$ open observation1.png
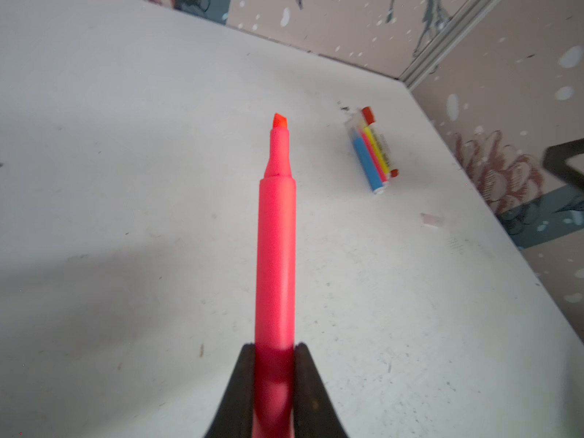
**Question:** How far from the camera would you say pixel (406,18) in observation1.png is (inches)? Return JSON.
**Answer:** {"estimate_in": 23.2}

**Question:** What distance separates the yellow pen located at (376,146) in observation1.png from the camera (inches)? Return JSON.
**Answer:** {"estimate_in": 17.0}

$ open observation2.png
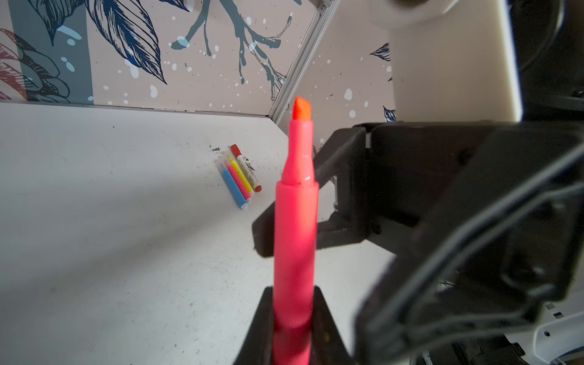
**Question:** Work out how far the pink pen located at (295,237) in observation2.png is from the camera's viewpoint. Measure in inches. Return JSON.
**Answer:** {"estimate_in": 2.6}

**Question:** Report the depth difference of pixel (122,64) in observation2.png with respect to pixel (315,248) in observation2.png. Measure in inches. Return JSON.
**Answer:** {"estimate_in": 14.1}

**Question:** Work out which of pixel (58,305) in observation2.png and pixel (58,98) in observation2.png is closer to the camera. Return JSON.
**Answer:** {"estimate": "pixel (58,305) in observation2.png"}

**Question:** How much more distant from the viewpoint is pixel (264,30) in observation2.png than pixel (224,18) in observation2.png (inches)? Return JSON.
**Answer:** {"estimate_in": 3.6}

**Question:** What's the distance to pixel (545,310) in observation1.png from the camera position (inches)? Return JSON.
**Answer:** {"estimate_in": 19.7}

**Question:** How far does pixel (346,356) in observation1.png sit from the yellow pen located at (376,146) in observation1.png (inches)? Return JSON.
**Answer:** {"estimate_in": 12.6}

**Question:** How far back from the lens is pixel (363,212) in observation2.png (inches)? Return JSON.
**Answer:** {"estimate_in": 5.1}

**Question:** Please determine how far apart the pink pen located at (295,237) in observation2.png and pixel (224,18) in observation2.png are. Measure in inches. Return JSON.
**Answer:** {"estimate_in": 24.2}

